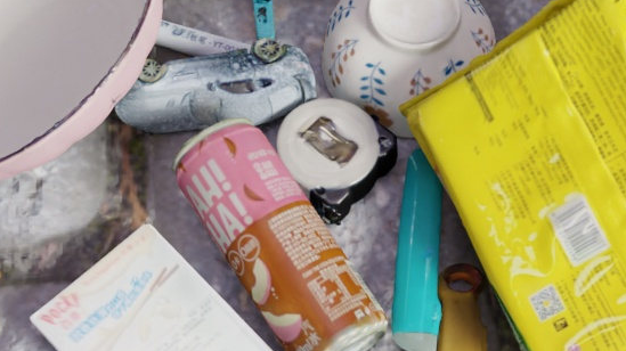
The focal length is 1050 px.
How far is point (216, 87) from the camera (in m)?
0.616
